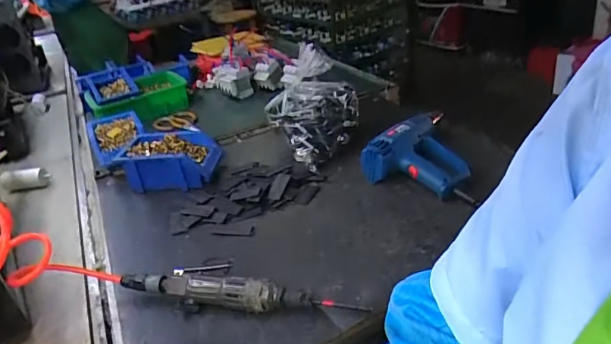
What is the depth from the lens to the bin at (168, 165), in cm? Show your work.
Opposite edges: (115, 160), (222, 152)
Physical size across the view ≈ 21.6 cm
Size in pixels = √((222 − 115)² + (160 − 152)²) = 107 px
Focal length ≈ 460 px
Depth = focal length × physical size ÷ size in pixels = 460 × 21.6 ÷ 107 = 92.9 cm
